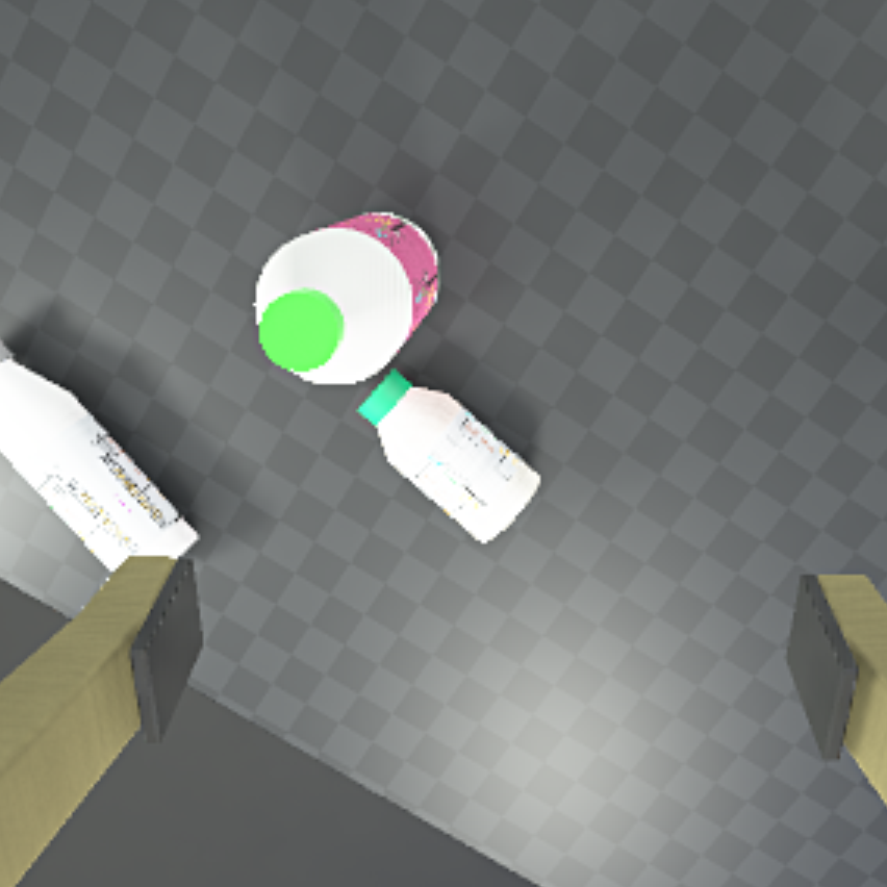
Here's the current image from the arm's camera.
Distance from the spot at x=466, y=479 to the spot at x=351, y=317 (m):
0.164
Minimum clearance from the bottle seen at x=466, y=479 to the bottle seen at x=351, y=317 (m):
0.016
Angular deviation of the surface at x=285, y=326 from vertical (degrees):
90
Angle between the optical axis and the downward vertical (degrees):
16
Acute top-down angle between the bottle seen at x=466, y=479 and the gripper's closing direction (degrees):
41
